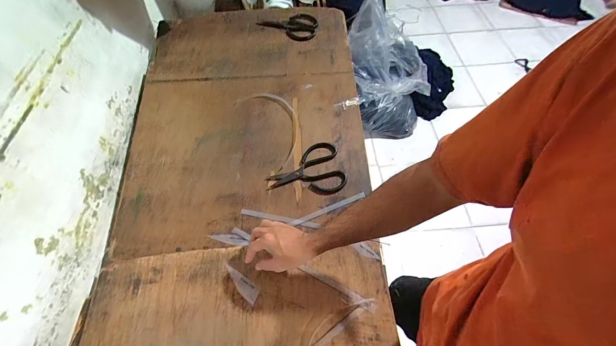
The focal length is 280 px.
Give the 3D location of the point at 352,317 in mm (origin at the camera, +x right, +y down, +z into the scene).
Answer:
(87, 283, 547)

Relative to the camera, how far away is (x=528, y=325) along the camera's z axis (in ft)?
0.801

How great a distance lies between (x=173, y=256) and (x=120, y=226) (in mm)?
159

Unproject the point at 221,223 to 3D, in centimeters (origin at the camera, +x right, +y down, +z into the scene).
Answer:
(-20.0, 11.8, 64.6)

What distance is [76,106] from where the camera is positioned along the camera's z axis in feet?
1.967

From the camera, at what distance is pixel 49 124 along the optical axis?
535 mm

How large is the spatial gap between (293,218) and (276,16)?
2.116 ft

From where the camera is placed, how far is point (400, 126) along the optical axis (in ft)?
5.527

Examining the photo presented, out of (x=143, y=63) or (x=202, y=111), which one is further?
(x=143, y=63)

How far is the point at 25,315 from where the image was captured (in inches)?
18.24

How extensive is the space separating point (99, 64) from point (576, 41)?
0.869m

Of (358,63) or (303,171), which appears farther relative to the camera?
(358,63)

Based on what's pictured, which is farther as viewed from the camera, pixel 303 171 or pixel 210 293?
pixel 303 171

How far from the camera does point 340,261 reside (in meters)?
0.602

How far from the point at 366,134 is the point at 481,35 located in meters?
1.436

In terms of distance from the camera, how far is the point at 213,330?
0.540 m

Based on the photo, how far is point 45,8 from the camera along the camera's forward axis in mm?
544

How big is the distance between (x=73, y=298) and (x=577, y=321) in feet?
2.518

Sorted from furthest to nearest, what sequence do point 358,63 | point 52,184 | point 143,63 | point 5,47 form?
point 358,63 → point 143,63 → point 52,184 → point 5,47

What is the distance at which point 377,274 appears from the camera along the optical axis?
1.942 ft

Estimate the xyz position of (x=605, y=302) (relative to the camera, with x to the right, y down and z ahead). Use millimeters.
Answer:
(199, 87, 187)

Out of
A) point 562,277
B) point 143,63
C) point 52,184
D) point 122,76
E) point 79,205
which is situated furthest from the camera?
point 143,63

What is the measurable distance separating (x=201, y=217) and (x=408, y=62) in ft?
5.252
